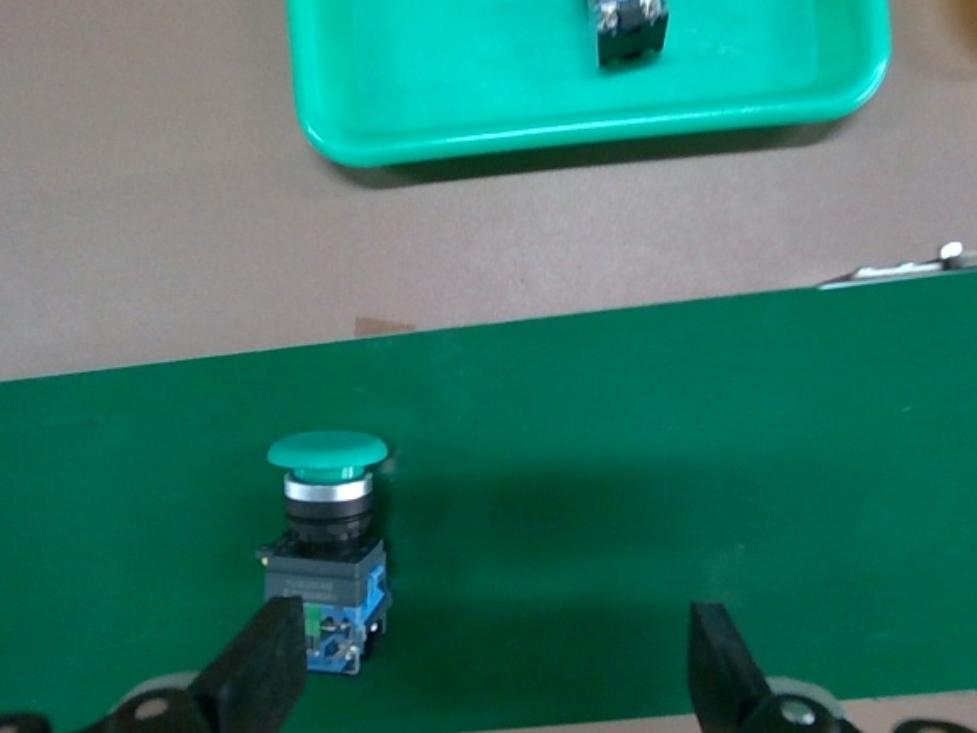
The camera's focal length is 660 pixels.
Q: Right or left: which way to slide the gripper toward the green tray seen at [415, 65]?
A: Left
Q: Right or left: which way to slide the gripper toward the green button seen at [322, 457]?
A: Left
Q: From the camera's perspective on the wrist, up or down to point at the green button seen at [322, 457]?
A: Up
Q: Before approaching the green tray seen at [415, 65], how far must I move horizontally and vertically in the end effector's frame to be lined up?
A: Left 4.9 cm / up 18.9 cm
